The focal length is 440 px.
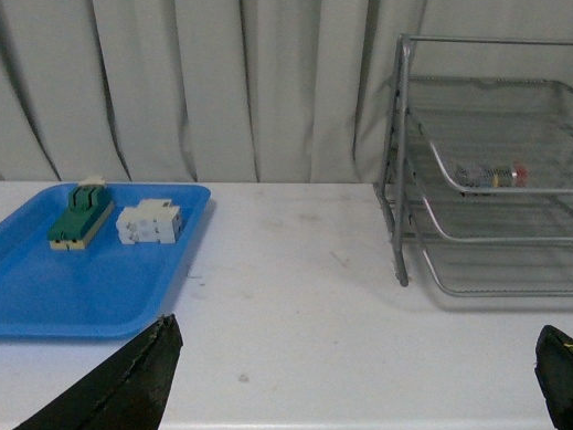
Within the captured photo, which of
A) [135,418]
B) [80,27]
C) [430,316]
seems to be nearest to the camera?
[135,418]

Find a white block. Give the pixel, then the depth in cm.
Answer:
(148, 223), 60.2 cm

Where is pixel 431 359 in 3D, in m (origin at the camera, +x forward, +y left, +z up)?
(0.426, -0.144, -0.144)

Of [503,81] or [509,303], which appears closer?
[509,303]

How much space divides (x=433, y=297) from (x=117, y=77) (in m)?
0.55

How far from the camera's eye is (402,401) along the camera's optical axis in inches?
15.10

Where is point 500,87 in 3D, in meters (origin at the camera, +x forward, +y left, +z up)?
(0.656, -0.326, 0.193)

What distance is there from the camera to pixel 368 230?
64.1 centimetres

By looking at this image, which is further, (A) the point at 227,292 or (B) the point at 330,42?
(B) the point at 330,42

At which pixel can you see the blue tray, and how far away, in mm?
(35,290), 540 mm

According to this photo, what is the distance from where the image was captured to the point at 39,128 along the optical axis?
29.18 inches

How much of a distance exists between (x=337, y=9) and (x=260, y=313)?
41.6 centimetres

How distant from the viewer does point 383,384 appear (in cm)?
40.1

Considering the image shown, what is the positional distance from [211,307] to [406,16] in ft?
1.55

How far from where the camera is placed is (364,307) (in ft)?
1.63

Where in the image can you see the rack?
(532, 178)

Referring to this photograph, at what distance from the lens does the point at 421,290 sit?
0.52 metres

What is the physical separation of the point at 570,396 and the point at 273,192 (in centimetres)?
68.5

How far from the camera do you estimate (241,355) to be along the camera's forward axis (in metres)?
0.44

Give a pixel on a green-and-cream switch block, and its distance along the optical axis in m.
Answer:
(81, 217), 0.625 m

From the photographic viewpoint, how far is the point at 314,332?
18.30 inches

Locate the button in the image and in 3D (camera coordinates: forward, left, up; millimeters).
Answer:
(501, 176), at (495, -248, 45)
